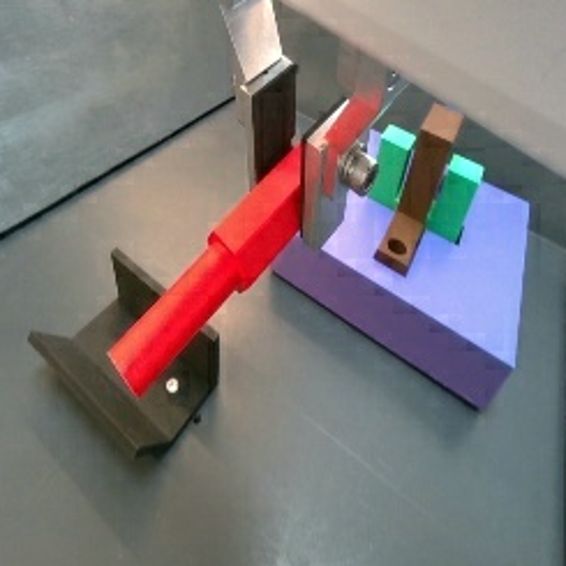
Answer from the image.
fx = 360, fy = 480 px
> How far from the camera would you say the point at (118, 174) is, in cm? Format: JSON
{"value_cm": 47}
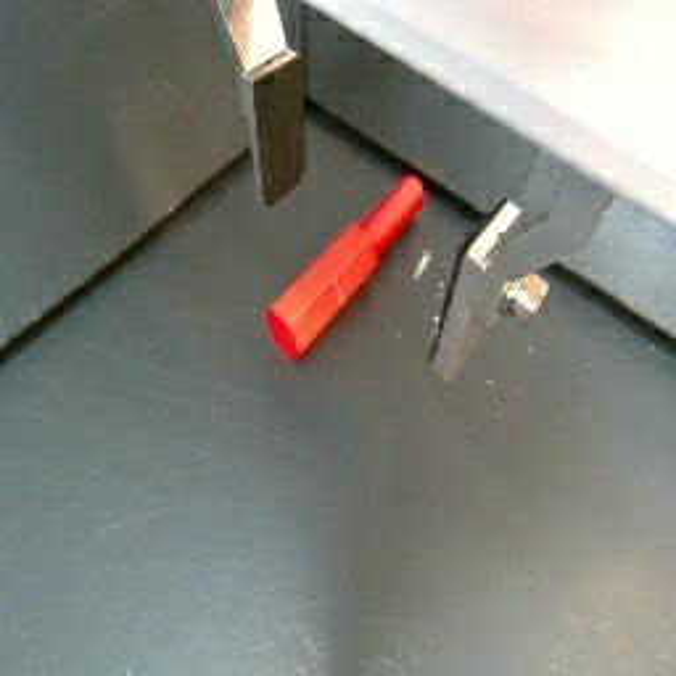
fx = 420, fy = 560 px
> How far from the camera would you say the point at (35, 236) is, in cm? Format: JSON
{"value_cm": 19}
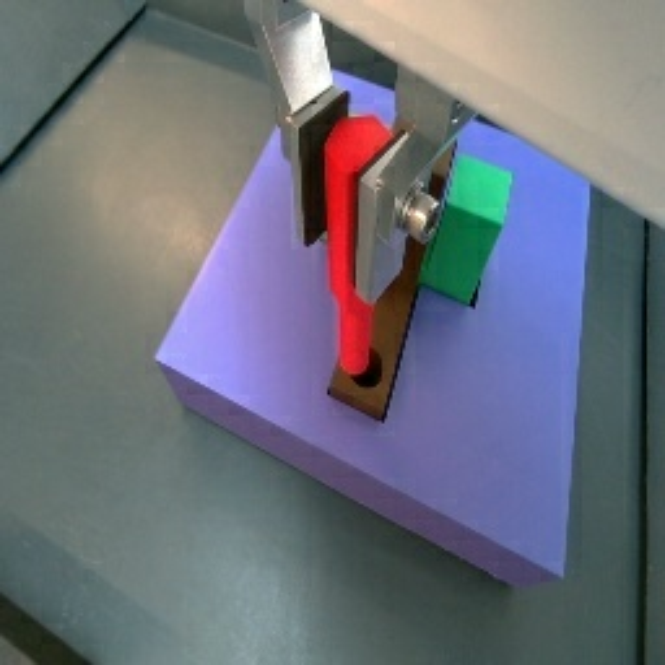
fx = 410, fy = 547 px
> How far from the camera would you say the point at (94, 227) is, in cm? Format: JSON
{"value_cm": 34}
